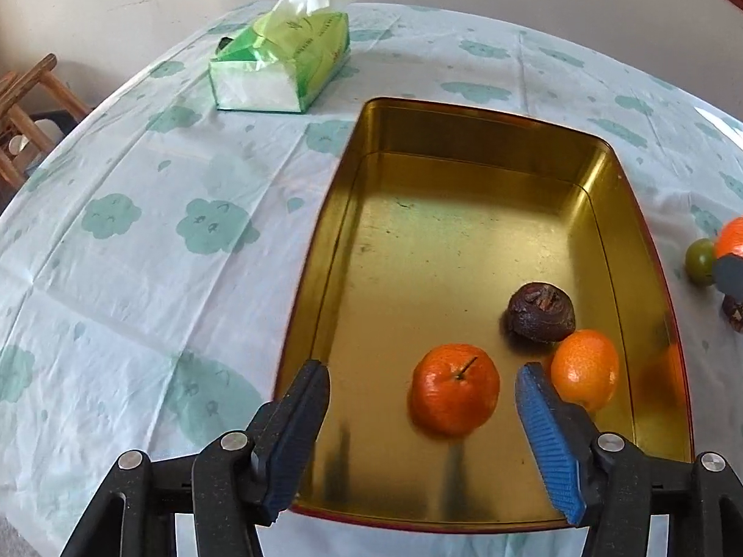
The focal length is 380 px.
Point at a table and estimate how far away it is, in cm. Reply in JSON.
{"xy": [113, 221], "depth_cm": 21.0}
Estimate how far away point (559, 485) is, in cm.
7.3
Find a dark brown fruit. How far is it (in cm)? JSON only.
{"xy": [541, 312], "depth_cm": 18.3}
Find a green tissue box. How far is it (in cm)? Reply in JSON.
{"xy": [282, 58], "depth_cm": 25.6}
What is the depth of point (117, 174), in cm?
23.7
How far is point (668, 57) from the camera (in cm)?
69.5
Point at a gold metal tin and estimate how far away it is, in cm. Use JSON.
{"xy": [480, 130], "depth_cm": 24.3}
